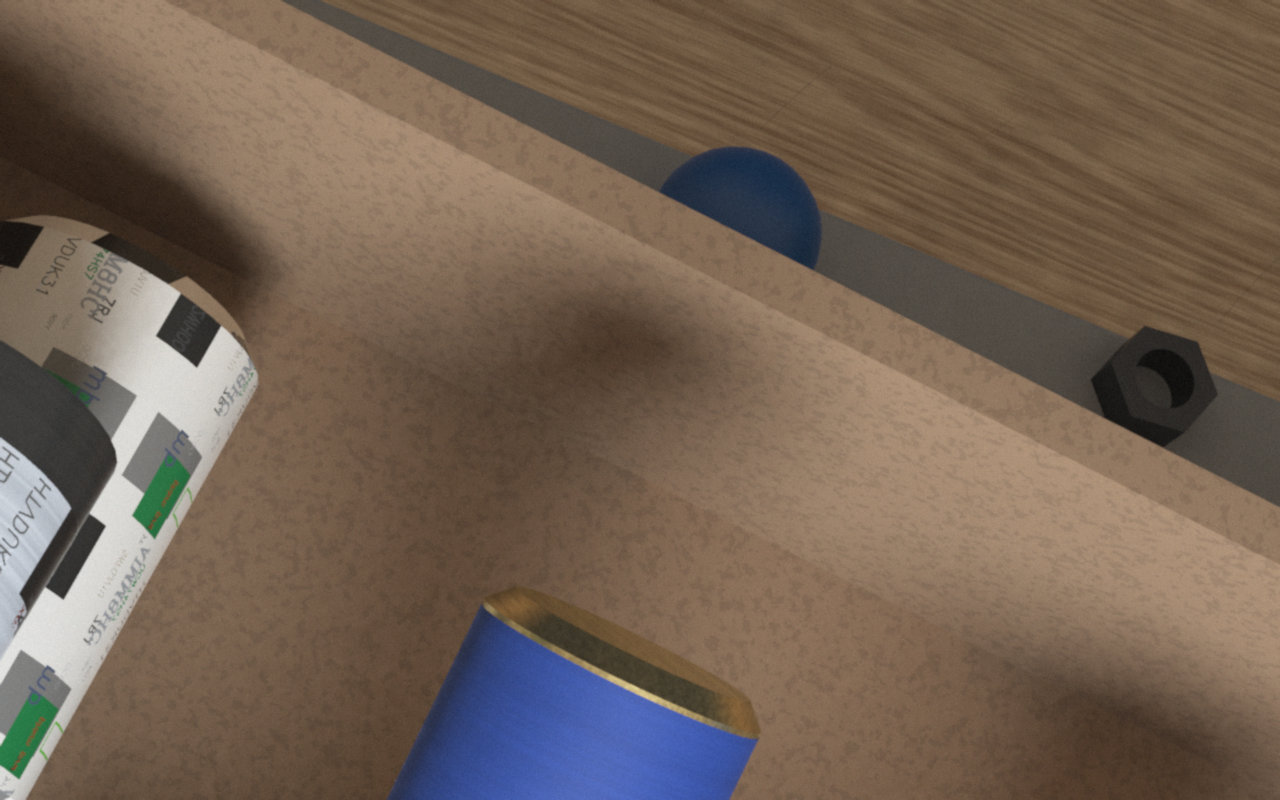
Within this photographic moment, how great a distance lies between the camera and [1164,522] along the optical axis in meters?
0.434

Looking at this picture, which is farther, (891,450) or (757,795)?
(757,795)

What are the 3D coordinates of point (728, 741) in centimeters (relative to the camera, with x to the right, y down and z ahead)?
(1.5, 5.6, 36.0)

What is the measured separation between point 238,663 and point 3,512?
0.129 meters

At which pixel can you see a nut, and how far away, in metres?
[1175, 371], 0.568 metres

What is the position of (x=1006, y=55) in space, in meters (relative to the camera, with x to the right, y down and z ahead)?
(0.254, -0.239, 1.517)

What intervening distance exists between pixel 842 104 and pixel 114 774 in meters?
1.063

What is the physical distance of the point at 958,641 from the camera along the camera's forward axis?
536 millimetres

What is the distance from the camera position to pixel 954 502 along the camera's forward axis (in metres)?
0.468

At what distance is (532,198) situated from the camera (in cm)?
42.6

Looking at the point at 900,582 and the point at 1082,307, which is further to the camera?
the point at 1082,307

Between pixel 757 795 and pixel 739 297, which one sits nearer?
pixel 739 297

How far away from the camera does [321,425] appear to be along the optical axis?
0.520 metres

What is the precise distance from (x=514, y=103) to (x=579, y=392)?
0.097 m

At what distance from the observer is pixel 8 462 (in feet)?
1.240

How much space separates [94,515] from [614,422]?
126 millimetres

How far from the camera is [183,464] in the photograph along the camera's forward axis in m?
0.460

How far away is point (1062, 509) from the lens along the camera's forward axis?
1.472 feet
